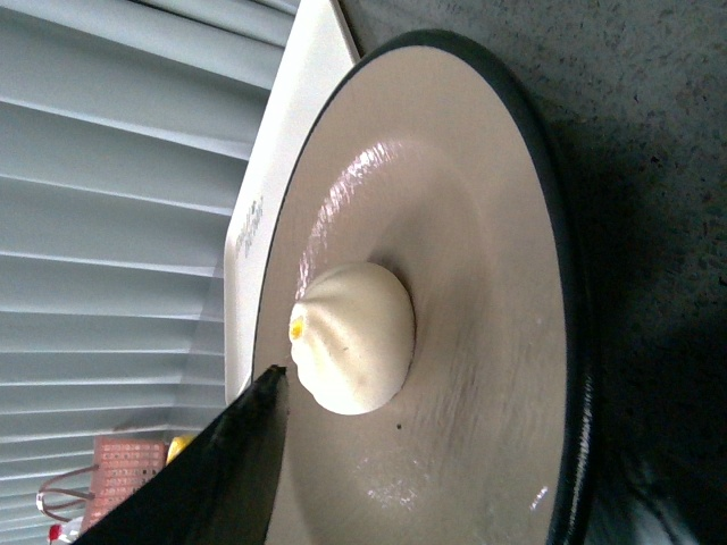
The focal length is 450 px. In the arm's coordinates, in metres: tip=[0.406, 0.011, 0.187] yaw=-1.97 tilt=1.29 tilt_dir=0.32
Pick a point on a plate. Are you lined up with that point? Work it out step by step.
Plate: at (425, 178)
Where the gripper would land if lowered straight down: (503, 384)
Offset right in the picture ≈ -0.035 m
Offset up in the picture ≈ 0.074 m
Picture right, in the arm's axes = (cos(yaw), sin(yaw)) = (cos(-1.97), sin(-1.97)) = (-0.389, -0.921)
Picture up, in the arm's axes = (-sin(yaw), cos(yaw)) = (0.921, -0.389)
Move = offset right * picture right + offset up * picture up = -0.035 * (-0.389, -0.921) + 0.074 * (0.921, -0.389) = (0.082, 0.003) m
Goal = tip + move = (0.406, 0.011) + (0.082, 0.003) = (0.488, 0.014) m
Distance to move = sqrt(0.082^2 + 0.003^2) = 0.082 m
Lined up (within 0.02 m)? 0.082 >= 0.02, so no
